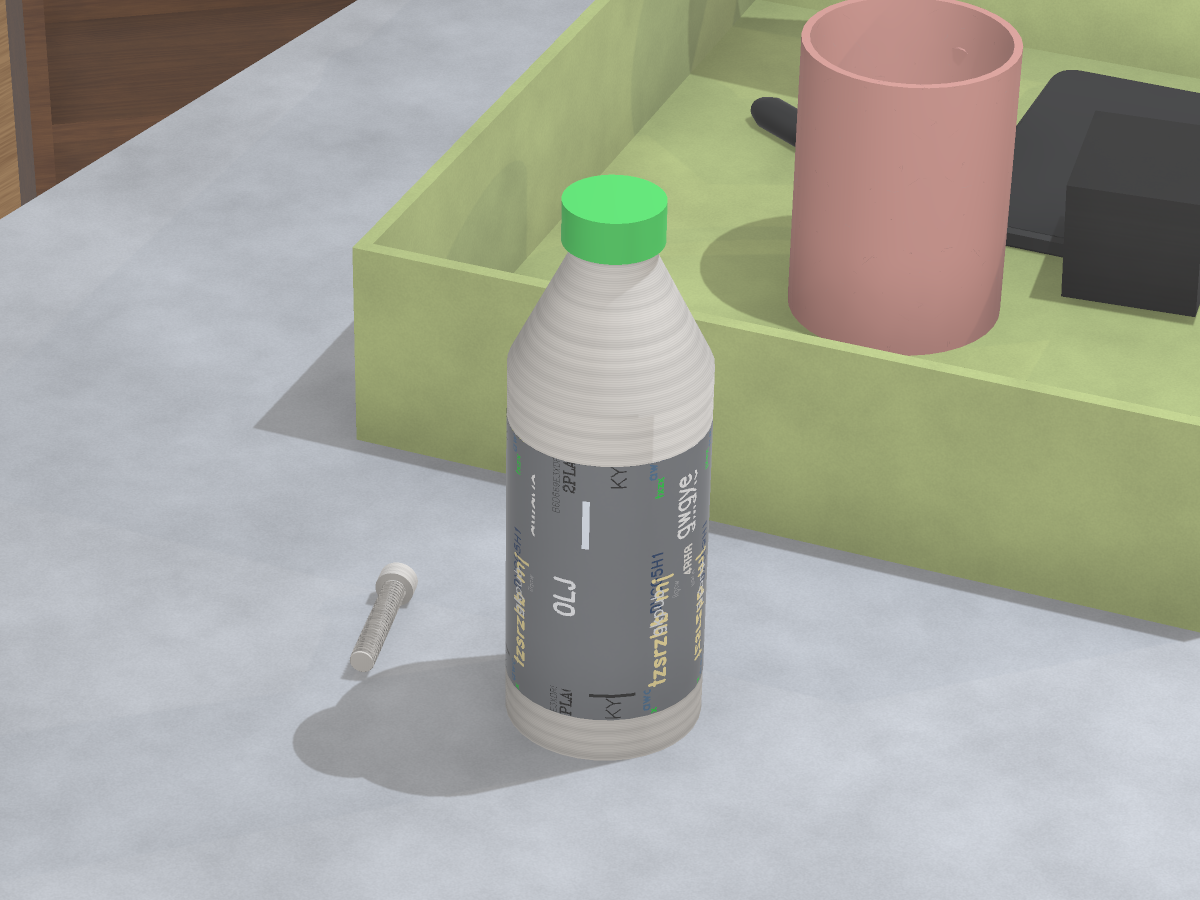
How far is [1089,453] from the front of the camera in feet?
3.634

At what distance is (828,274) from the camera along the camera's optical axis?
126.1 centimetres

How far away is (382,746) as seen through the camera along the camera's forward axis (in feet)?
3.494

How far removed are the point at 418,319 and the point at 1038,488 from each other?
21.6cm

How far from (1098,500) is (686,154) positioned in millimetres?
337

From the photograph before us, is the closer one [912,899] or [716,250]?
[912,899]

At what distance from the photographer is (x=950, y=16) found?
50.13 inches

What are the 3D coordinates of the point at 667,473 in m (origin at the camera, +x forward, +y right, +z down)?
(1.013, 0.019, 0.007)

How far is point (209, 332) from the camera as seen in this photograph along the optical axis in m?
1.277

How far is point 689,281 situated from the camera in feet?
4.297

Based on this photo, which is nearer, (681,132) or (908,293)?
(908,293)

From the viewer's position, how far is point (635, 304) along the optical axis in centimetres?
99.6

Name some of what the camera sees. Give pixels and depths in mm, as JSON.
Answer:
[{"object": "bolt", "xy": [383, 613], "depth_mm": 1108}]

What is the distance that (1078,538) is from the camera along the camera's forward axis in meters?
1.125

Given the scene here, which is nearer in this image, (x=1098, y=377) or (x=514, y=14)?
(x=1098, y=377)

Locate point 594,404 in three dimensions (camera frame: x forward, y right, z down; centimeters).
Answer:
(99.8, -0.2, -1.3)

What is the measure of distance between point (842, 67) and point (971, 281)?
9.3 centimetres

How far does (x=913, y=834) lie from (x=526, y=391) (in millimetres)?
173
